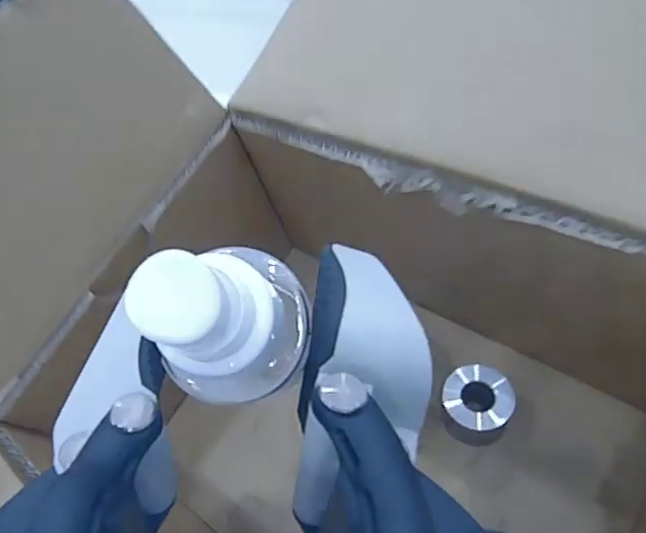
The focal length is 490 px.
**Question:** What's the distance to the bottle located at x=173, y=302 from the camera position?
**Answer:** 8.5 centimeters.

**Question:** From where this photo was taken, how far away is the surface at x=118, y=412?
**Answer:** 8.2 centimeters.

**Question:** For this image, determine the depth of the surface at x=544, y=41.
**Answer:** 24.7 centimeters.

